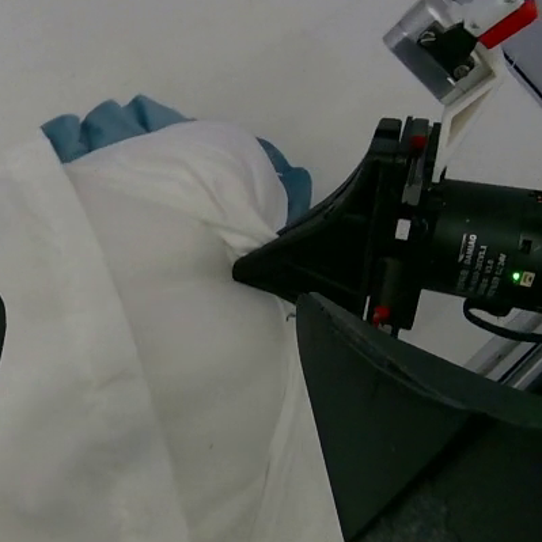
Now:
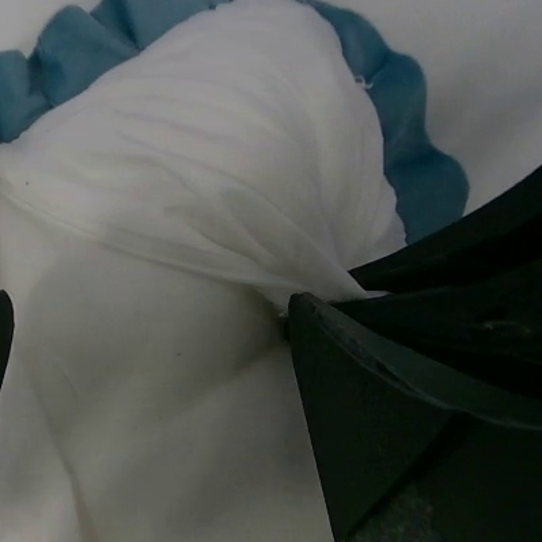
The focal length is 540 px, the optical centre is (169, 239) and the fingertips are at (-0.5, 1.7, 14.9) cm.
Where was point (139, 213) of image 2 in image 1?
[165, 184]
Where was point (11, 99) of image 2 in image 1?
[70, 141]
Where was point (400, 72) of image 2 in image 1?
[298, 175]
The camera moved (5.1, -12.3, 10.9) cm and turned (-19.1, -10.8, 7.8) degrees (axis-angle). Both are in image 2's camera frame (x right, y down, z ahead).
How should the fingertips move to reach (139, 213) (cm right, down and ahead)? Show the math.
In image 1: (165, 184)
Lens distortion: small
Without the rotation = (165, 184) rotated by (19.1, 10.8, -7.8) degrees = (252, -21)
Disparity in y = -21 − 213 = -234 px
Pixels from centre = -21 − 239 = -260 px
Depth = (focal length × move down − pixels from centre × move ahead) ÷ disparity = (540 × (-12.3) − (-260) × 10.9) ÷ (-234) = (-6642 − (-2834)) ÷ (-234) = -3808 ÷ (-234) = 16.3 cm
Right of the camera = (x − centre x) × depth ÷ focal length = (139 − 169) × 16.3 ÷ 540 = -0.9 cm
Down from the camera = (y − centre y) × depth ÷ focal length = (213 − 239) × 16.3 ÷ 540 = -0.8 cm
Offset = (right, down, depth) − fingertips = (-0.9, -0.8, 16.3) − (-0.5, 1.7, 14.9) = (-0.4, -2.5, 1.4) cm
Would the fingertips close on that exact spot? no
